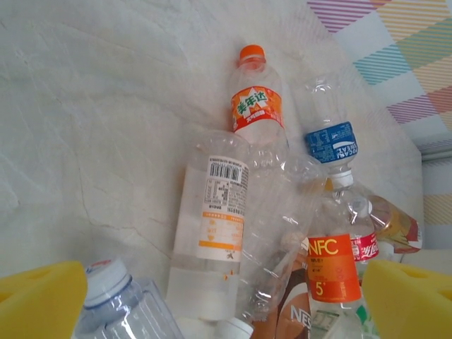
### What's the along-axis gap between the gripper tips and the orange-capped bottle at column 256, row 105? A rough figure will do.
about 0.22 m

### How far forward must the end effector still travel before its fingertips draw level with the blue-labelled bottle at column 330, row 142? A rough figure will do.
about 0.28 m

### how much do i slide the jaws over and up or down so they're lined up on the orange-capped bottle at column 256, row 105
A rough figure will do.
right: 0.03 m / up: 0.01 m

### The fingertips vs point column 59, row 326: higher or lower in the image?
higher

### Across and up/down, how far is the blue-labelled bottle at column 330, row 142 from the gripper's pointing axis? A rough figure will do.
right: 0.15 m / down: 0.06 m

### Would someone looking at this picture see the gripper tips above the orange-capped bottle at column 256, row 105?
no

